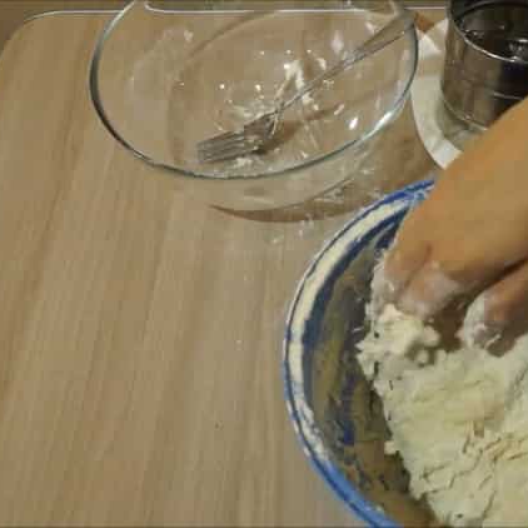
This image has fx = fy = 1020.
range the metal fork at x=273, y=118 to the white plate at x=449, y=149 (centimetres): 12.6
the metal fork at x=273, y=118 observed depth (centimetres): 71.8
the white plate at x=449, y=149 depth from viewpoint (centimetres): 70.6
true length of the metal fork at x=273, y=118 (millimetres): 179
